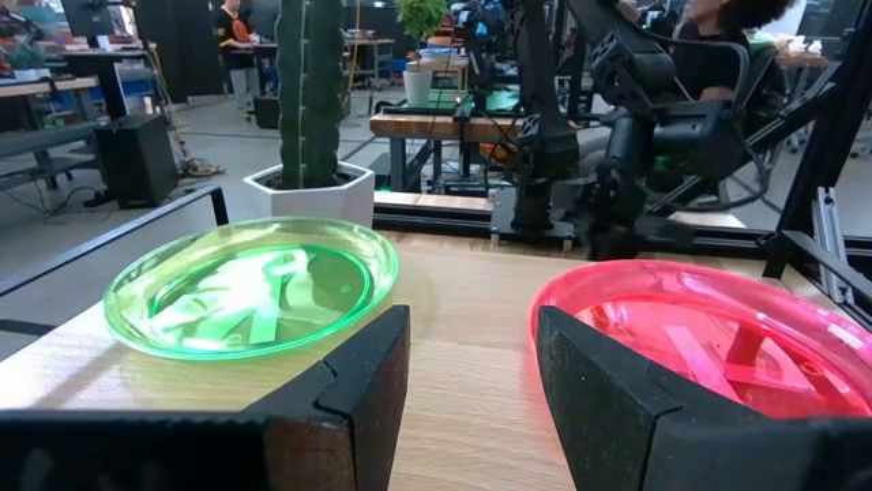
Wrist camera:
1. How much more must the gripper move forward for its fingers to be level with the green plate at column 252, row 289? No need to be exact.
Around 15 centimetres
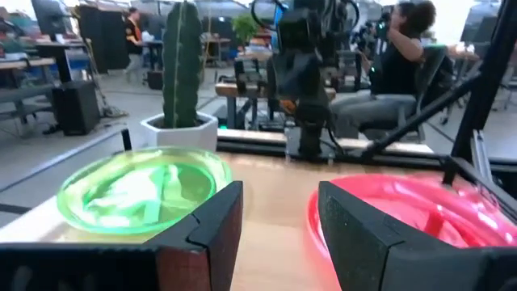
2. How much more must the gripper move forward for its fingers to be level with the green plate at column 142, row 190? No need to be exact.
Around 15 centimetres
